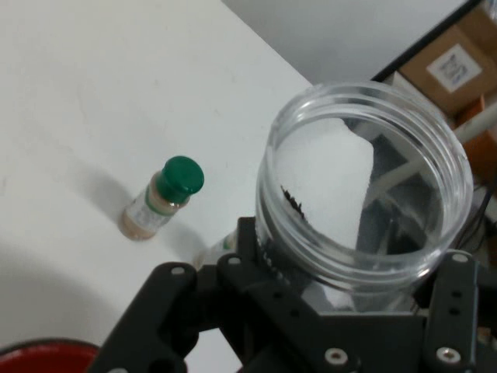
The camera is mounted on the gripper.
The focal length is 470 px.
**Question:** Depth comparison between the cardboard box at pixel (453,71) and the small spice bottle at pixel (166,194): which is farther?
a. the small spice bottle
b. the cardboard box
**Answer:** b.

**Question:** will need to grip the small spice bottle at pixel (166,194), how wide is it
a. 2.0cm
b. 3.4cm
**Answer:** b.

